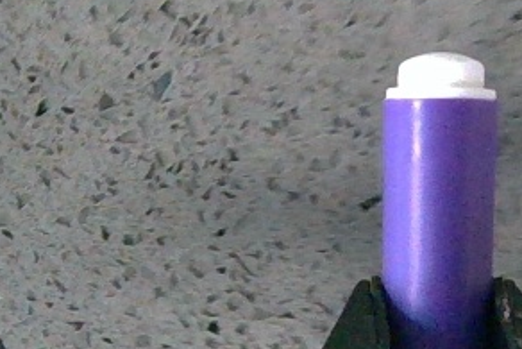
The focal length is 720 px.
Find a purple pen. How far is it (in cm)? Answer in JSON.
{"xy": [442, 108], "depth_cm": 8.9}
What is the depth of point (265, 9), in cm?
12.2
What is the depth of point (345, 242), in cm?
12.0
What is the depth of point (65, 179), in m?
0.121
